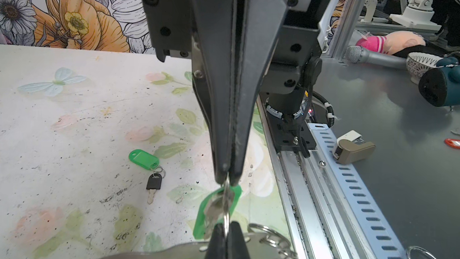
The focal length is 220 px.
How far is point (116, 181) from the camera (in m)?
0.298
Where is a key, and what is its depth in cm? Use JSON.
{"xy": [154, 181], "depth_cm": 29.9}
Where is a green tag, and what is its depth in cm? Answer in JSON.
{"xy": [141, 157], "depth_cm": 32.9}
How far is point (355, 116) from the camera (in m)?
0.464
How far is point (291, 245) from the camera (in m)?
0.253
